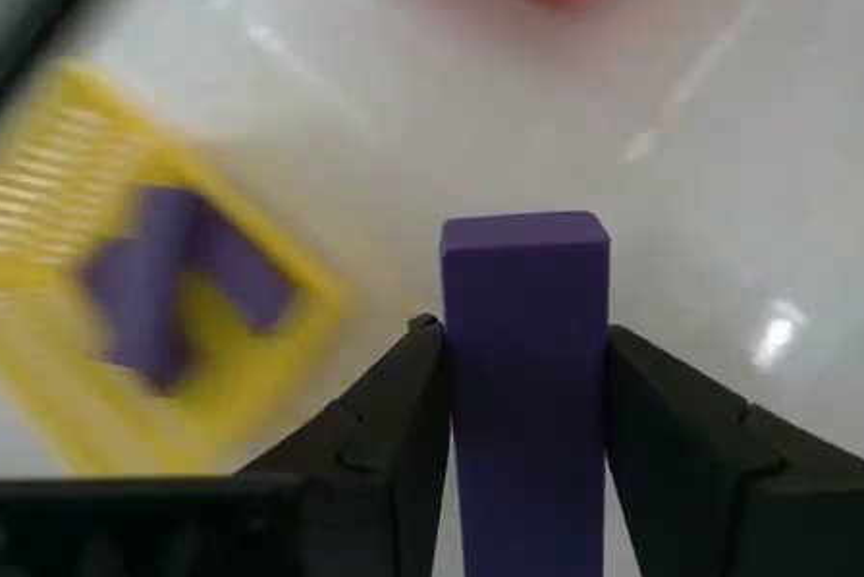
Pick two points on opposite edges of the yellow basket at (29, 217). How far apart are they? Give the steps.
Actual size ≈ 11.5 cm
Edge pixels: (23, 407), (219, 176)
Size in pixels = √((219 - 23)² + (407 - 176)²) = 303 px
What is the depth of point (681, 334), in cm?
23.6
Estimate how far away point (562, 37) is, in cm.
26.0
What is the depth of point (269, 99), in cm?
28.7
